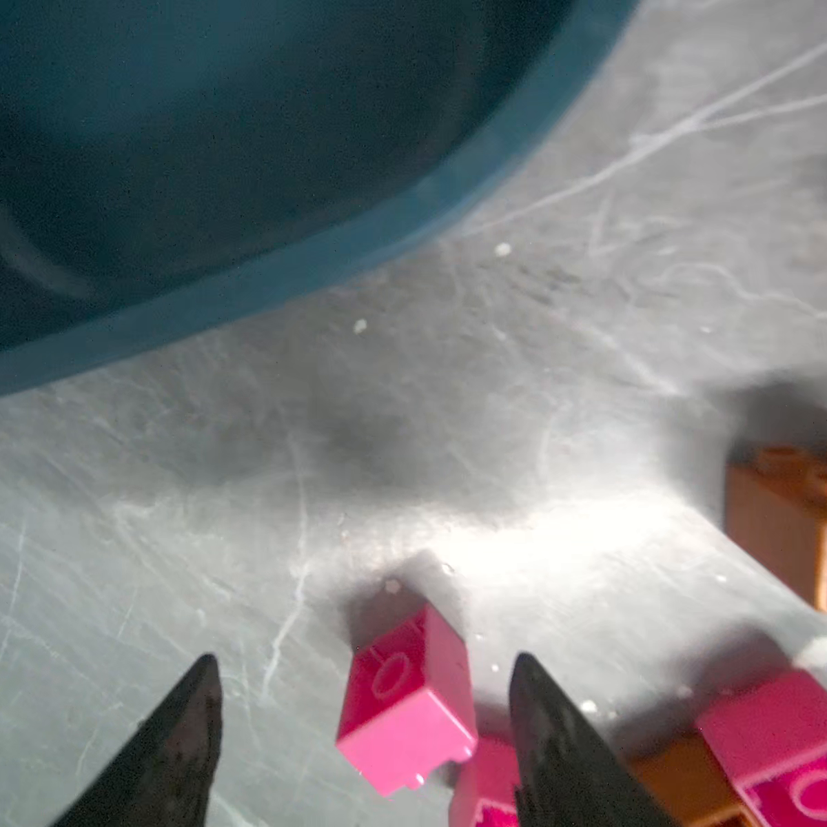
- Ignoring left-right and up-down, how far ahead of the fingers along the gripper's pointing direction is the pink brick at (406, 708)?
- 7mm
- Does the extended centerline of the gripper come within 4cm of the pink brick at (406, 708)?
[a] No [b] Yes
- [b] Yes
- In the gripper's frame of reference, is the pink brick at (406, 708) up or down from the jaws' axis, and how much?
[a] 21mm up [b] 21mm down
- [b] 21mm down
